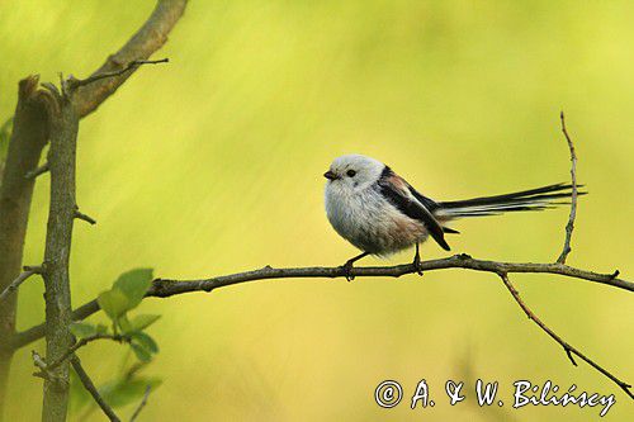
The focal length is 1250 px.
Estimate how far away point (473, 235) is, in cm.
94.5
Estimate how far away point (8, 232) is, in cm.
51.5
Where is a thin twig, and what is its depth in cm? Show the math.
Pixel: (572, 198)
Edges: (562, 112), (564, 262)
Apparent size = √((564 - 562)² + (262 - 112)²) = 150 px
Physical size ≈ 7.0 cm
Distance = focal length · physical size / apparent size = 1250 · 7.0 / 150 = 58.3 cm
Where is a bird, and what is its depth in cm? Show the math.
Pixel: (407, 209)
Edges: (326, 209), (582, 194)
Apparent size = √((582 - 326)² + (209 - 194)²) = 256 px
Physical size ≈ 15.3 cm
Distance = focal length · physical size / apparent size = 1250 · 15.3 / 256 = 74.7 cm
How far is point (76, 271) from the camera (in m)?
0.572
